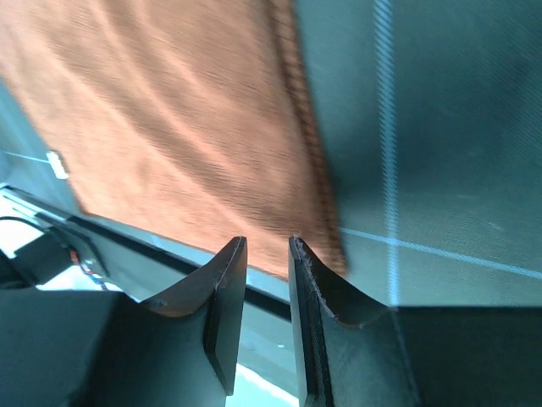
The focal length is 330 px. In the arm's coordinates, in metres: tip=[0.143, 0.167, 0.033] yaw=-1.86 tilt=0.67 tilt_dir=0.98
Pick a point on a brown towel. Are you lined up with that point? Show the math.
Brown towel: at (172, 103)
Where the gripper would land, going straight down: (289, 221)
Error right in the picture ≈ -0.066 m
Error up in the picture ≈ 0.044 m
Picture right, in the arm's axes = (cos(yaw), sin(yaw)) = (cos(-1.86), sin(-1.86)) = (-0.285, -0.958)
Picture up, in the arm's axes = (-sin(yaw), cos(yaw)) = (0.958, -0.285)
Move = error right × picture right + error up × picture up = -0.066 × (-0.285, -0.958) + 0.044 × (0.958, -0.285) = (0.061, 0.051) m
Target = tip + move = (0.143, 0.167) + (0.061, 0.051) = (0.204, 0.218) m
Distance to move = √(0.061² + 0.051²) = 0.080 m
Lined up (within 0.02 m)? 0.080 ≥ 0.02, so no
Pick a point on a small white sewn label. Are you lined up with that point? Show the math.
Small white sewn label: at (53, 157)
Where the gripper would land, going straight down: (289, 221)
Error right in the picture ≈ -0.252 m
Error up in the picture ≈ -0.052 m (measured parallel to the ground, though from here the point appears above the landing spot)
Picture right, in the arm's axes = (cos(yaw), sin(yaw)) = (cos(-1.86), sin(-1.86)) = (-0.285, -0.958)
Picture up, in the arm's axes = (-sin(yaw), cos(yaw)) = (0.958, -0.285)
Move = error right × picture right + error up × picture up = -0.252 × (-0.285, -0.958) + (-0.052) × (0.958, -0.285) = (0.022, 0.256) m
Target = tip + move = (0.143, 0.167) + (0.022, 0.256) = (0.165, 0.423) m
Distance to move = √(0.022² + 0.256²) = 0.257 m
Lined up (within 0.02 m)? 0.257 ≥ 0.02, so no
